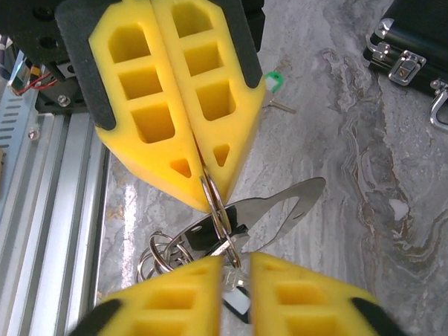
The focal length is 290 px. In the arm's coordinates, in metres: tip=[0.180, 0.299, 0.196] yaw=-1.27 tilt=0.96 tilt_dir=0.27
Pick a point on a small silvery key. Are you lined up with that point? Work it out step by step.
Small silvery key: pixel (281, 107)
Where the gripper would land, going straight down: (230, 301)
Error right in the picture: about 0.063 m
Error up in the picture: about 0.206 m
Picture right, in the arm's axes = (cos(yaw), sin(yaw)) = (cos(-1.27), sin(-1.27)) = (0.296, -0.955)
Picture up, in the arm's axes = (-sin(yaw), cos(yaw)) = (0.955, 0.296)
Move = error right * picture right + error up * picture up = 0.063 * (0.296, -0.955) + 0.206 * (0.955, 0.296) = (0.215, 0.001) m
New position = tip + move = (0.180, 0.299) + (0.215, 0.001) = (0.395, 0.300) m
Length of the move = sqrt(0.215^2 + 0.001^2) = 0.215 m
Lined up (within 0.02 m)? 0.215 >= 0.02, so no
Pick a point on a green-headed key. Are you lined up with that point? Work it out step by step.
Green-headed key: pixel (272, 81)
Where the gripper would land, going straight down: (230, 301)
Error right in the picture: about 0.055 m
Error up in the picture: about 0.244 m
Picture right, in the arm's axes = (cos(yaw), sin(yaw)) = (cos(-1.27), sin(-1.27)) = (0.296, -0.955)
Picture up, in the arm's axes = (-sin(yaw), cos(yaw)) = (0.955, 0.296)
Move = error right * picture right + error up * picture up = 0.055 * (0.296, -0.955) + 0.244 * (0.955, 0.296) = (0.249, 0.020) m
New position = tip + move = (0.180, 0.299) + (0.249, 0.020) = (0.429, 0.319) m
Length of the move = sqrt(0.249^2 + 0.020^2) = 0.250 m
Lined up (within 0.02 m)? 0.250 >= 0.02, so no
